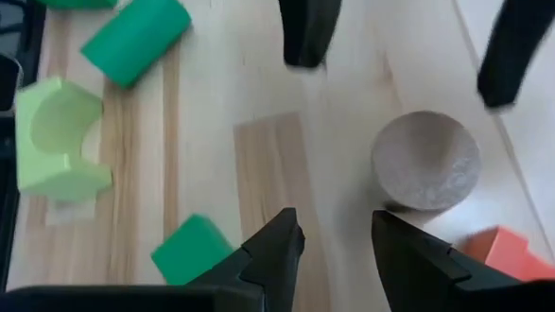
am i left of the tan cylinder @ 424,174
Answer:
yes
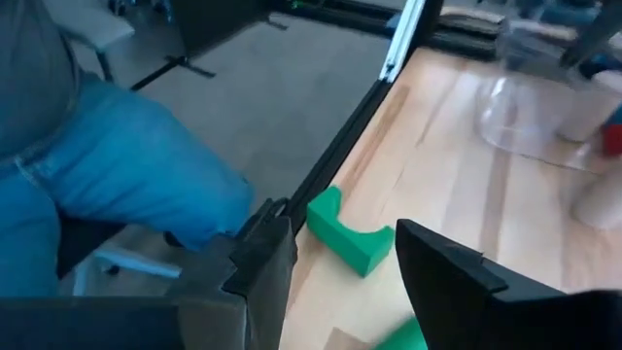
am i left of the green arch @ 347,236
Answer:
yes
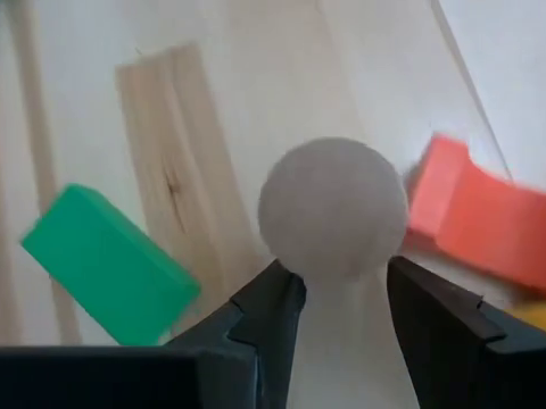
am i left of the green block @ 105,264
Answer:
no
